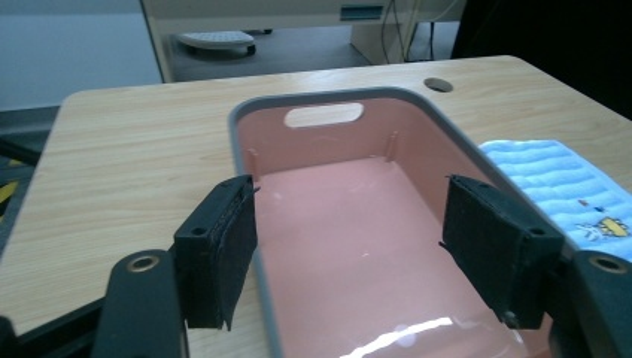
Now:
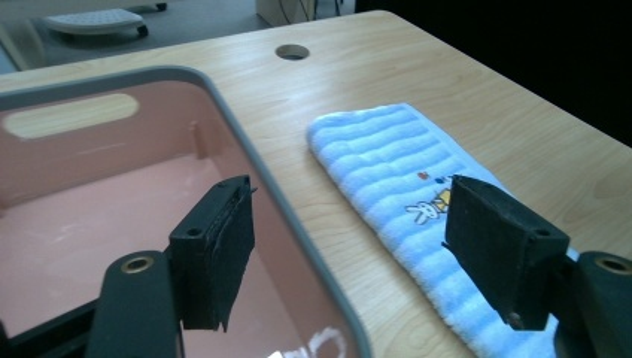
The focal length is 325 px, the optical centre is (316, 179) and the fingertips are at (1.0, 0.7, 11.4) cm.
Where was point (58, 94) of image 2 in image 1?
[324, 98]
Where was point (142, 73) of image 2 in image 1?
[377, 90]
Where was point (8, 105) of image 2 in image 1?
[296, 102]
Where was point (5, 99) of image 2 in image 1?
[297, 97]
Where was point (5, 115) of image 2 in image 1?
[290, 109]
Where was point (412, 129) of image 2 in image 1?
[566, 162]
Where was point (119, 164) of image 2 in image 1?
[330, 156]
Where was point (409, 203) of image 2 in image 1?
[577, 222]
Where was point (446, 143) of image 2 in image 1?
[602, 179]
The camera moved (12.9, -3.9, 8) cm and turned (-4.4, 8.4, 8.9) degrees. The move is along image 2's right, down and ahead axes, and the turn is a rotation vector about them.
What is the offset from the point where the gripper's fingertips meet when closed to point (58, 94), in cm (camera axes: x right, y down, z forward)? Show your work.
Match in image 1: (324, 98)
Lens distortion: small
Without the rotation = (324, 98) rotated by (4.4, -8.4, -8.9) degrees = (261, 73)
Shift in x = 261 − 58 = 203 px
Pixels from centre = 261 − 316 = -55 px
Depth = (focal length × move right − pixels from centre × move ahead) ÷ shift = (325 × 12.9 − (-55) × 8) ÷ 203 = (4192.5 − (-440)) ÷ 203 = 4632.5 ÷ 203 = 22.8 cm
Right of the camera ≈ -18.3 cm
Down from the camera ≈ -6.0 cm
Offset = (right, down, depth) − fingertips = (-18.3, -6.0, 22.8) − (1.0, 0.7, 11.4) = (-19.3, -6.7, 11.4) cm
If I closed now, would that point be between the fingertips? no
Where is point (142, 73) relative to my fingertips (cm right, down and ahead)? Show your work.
Match in image 1: (377, 90)
Lens distortion: small
Without the rotation = (377, 90) rotated by (4.4, -8.4, -8.9) degrees = (313, 59)
Shift in x = 313 − 142 = 171 px
Pixels from centre = 313 − 316 = -3 px
Depth = (focal length × move right − pixels from centre × move ahead) ÷ shift = (325 × 12.9 − (-3) × 8) ÷ 171 = (4192.5 − (-24)) ÷ 171 = 4216.5 ÷ 171 = 24.7 cm
Right of the camera ≈ -13.4 cm
Down from the camera ≈ -8.1 cm
Offset = (right, down, depth) − fingertips = (-13.4, -8.1, 24.7) − (1.0, 0.7, 11.4) = (-14.4, -8.8, 13.3) cm
If I closed now, would that point be between the fingertips? no
